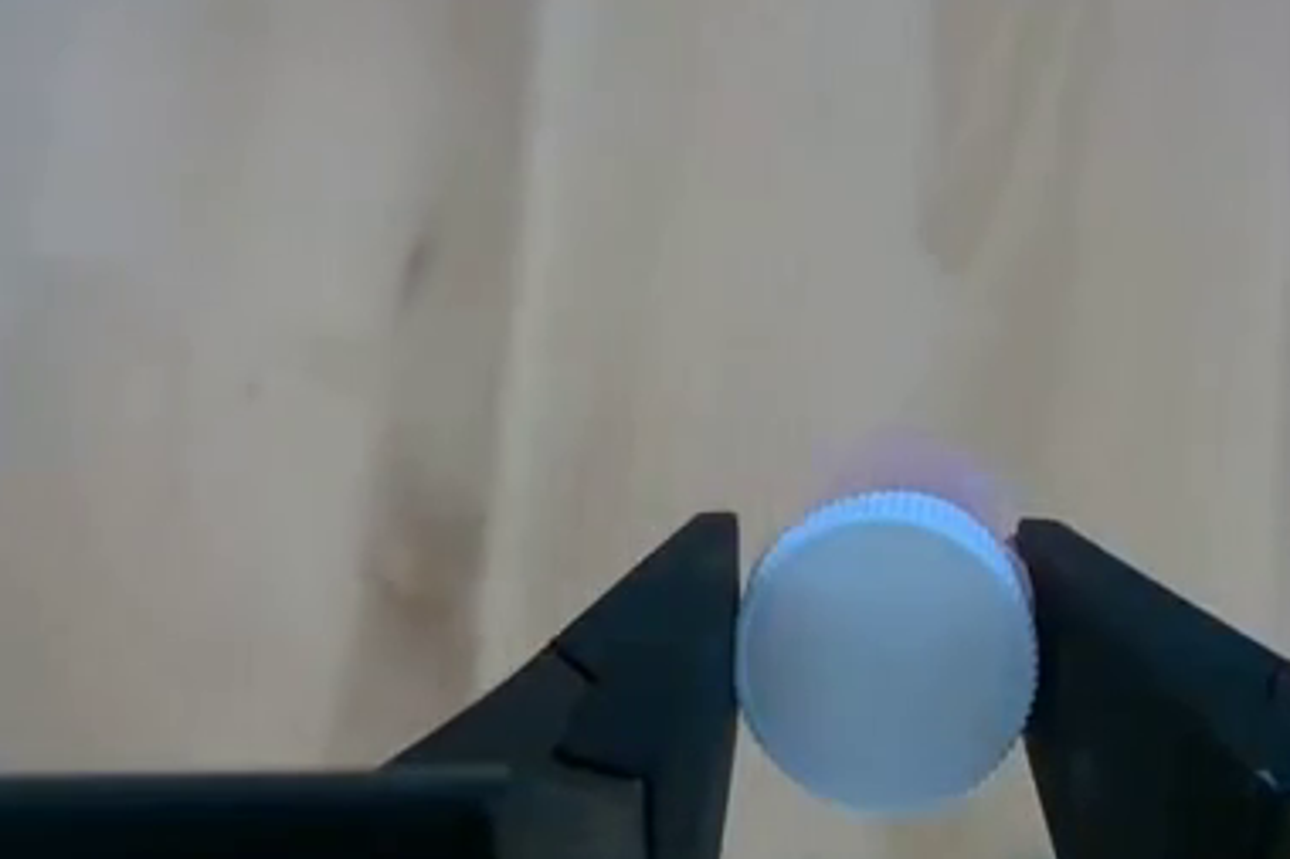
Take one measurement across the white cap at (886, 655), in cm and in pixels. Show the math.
True size ≈ 2.7 cm
Edges: (886, 494), (886, 813)
Apparent size = 813 - 494 = 319 px
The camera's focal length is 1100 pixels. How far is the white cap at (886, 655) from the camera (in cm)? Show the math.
Depth = focal length · true size / apparent size = 1100 · 2.7 / 319 = 9.3 cm
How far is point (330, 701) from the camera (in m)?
0.282
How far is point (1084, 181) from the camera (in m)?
0.270
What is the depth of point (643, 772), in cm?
6.1
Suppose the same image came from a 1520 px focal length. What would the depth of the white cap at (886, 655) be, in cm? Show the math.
Depth = focal length · true size / apparent size = 1520 · 2.7 / 319 = 12.9 cm
